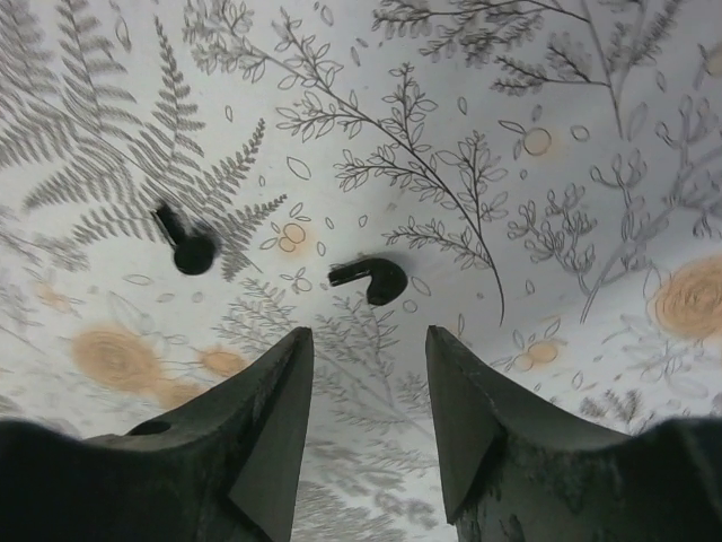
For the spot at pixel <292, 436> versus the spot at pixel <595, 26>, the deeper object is the spot at pixel <595, 26>.
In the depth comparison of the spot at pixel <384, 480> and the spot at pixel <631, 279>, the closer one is the spot at pixel <631, 279>.
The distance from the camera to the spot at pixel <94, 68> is 0.16 metres.
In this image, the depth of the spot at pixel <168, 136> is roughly 0.17 metres.
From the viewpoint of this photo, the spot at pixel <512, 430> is 0.07 metres away.
